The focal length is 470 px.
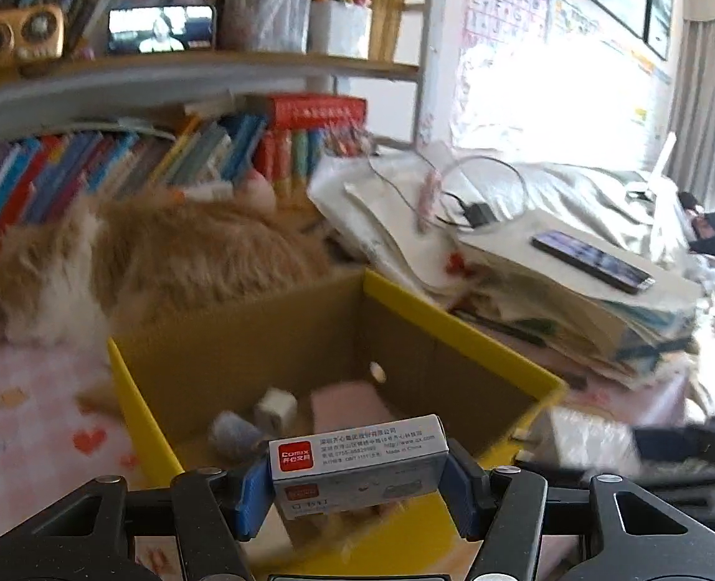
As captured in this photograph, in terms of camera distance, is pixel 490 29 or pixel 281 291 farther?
pixel 490 29

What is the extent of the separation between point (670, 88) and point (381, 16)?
2.90 meters

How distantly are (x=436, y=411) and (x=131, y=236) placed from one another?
0.40 metres

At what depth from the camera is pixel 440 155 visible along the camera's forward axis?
32.80 inches

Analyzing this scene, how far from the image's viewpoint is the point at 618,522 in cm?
6.7

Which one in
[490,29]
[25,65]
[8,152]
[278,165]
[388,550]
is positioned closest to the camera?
[388,550]

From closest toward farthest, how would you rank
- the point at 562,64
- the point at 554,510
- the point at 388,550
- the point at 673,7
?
the point at 554,510
the point at 388,550
the point at 562,64
the point at 673,7

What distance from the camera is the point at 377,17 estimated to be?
774 millimetres

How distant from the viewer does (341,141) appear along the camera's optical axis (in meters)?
0.81

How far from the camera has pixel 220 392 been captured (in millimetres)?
369

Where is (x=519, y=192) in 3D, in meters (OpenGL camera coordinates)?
(0.294, 0.184, -0.804)

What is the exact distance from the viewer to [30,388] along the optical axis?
399 mm

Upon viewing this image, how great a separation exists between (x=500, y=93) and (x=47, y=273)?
1.46 metres

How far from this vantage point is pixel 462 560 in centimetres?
28.1

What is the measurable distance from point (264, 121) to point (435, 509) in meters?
0.71

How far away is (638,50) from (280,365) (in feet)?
8.83

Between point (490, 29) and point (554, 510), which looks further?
point (490, 29)

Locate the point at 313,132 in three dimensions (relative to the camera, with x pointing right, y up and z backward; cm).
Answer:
(-8.7, 31.3, -88.5)

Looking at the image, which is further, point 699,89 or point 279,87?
point 699,89

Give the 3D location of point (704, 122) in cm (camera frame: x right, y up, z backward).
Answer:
(254.4, 132.9, -259.0)

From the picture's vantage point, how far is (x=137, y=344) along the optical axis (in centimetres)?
30.5

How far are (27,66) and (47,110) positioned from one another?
0.787 ft

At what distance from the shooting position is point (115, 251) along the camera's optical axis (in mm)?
502
